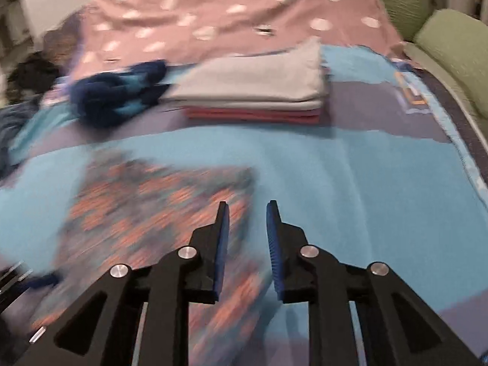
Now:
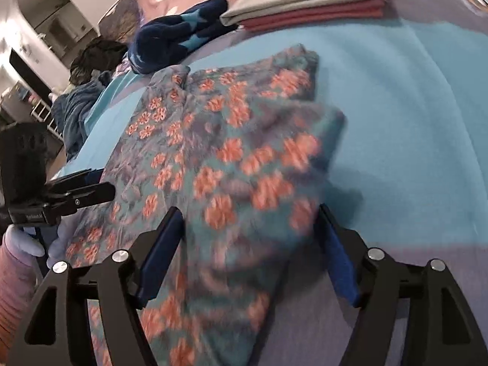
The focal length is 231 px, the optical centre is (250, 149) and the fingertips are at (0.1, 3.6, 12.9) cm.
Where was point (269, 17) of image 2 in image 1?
[212, 109]
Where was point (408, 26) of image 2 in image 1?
[341, 140]
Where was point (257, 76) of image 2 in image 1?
[198, 189]
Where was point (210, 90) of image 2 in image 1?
[154, 193]
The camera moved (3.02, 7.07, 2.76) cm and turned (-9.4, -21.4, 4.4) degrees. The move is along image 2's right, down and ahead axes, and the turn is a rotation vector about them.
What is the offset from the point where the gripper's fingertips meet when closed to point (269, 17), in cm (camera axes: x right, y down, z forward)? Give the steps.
Match in image 1: (212, 109)
Lens distortion: too large to triangulate
Estimated depth ≈ 27.2 cm
Right of the camera ≈ 2.6 cm
Down from the camera ≈ -17.6 cm
From the fingertips = (right, down, depth) − fingertips = (2.6, -17.6, 27.2) − (0.1, 3.6, 12.9) = (2.5, -21.2, 14.3) cm
Would closing now pinch that exact spot? no
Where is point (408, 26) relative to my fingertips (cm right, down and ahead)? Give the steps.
Match in image 1: (341, 140)
Lens distortion: too large to triangulate
Estimated depth ≈ 18.6 cm
Right of the camera ≈ 17.8 cm
Down from the camera ≈ -13.8 cm
From the fingertips = (right, down, depth) − fingertips = (17.8, -13.8, 18.6) − (0.1, 3.6, 12.9) = (17.7, -17.4, 5.7) cm
Would closing now pinch that exact spot? no
